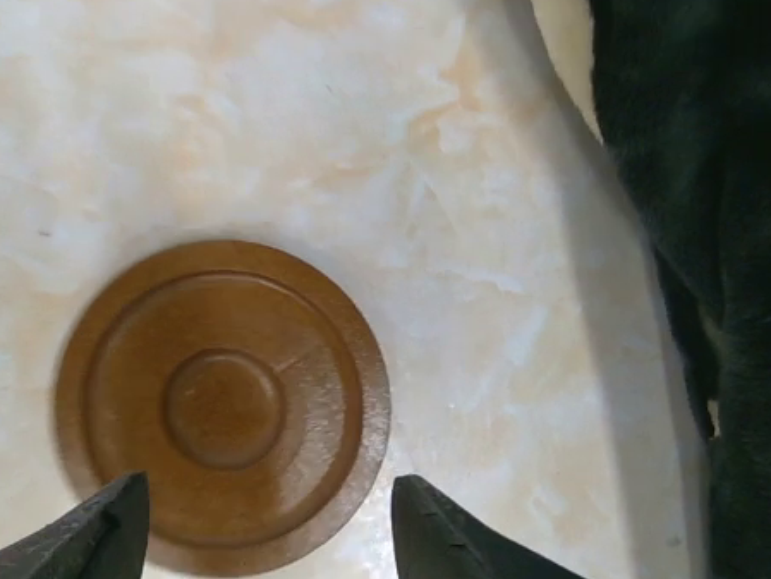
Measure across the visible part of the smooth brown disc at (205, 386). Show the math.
Actual size ≈ 10.8 cm
Opposite edges: (104, 293), (348, 519)
Apparent size = √((348 − 104)² + (519 − 293)²) = 333 px
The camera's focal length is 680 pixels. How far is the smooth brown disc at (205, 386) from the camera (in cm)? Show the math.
Depth = focal length × actual size / apparent size = 680 × 10.8 / 333 = 22.1 cm
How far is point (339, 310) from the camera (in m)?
0.222
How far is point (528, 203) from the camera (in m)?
0.239
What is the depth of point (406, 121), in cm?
23.1
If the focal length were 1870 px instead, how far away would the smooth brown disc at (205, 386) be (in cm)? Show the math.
Depth = focal length × actual size / apparent size = 1870 × 10.8 / 333 = 60.6 cm
